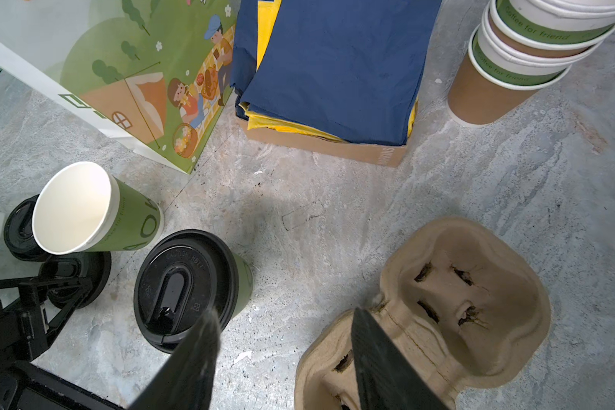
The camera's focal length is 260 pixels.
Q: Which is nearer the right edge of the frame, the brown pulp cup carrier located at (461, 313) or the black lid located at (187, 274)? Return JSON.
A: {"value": "the brown pulp cup carrier"}
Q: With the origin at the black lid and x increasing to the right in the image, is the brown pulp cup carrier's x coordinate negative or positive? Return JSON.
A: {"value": "positive"}
